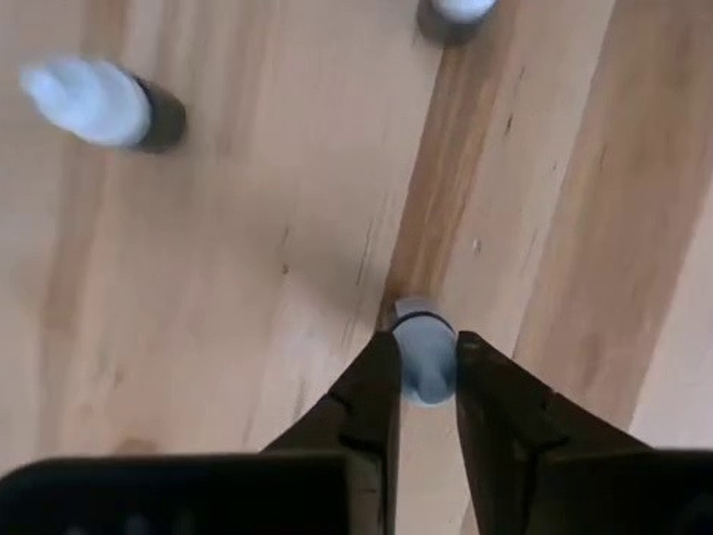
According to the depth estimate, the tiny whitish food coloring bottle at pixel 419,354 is 10.1 cm from the camera.
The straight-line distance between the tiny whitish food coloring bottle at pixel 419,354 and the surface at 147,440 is 10.3 cm.
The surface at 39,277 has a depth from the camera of 15.0 cm.
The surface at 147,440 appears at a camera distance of 15.5 cm.
